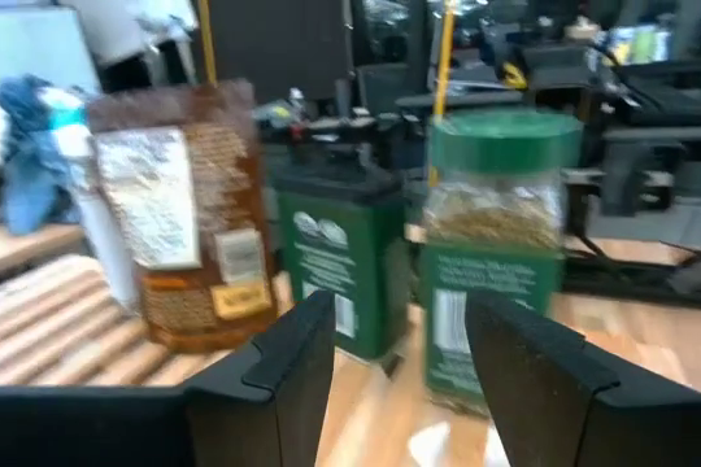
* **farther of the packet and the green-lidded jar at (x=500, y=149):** packet
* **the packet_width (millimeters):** 68
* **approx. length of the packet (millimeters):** 125
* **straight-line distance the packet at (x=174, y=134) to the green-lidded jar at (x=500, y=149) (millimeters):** 136
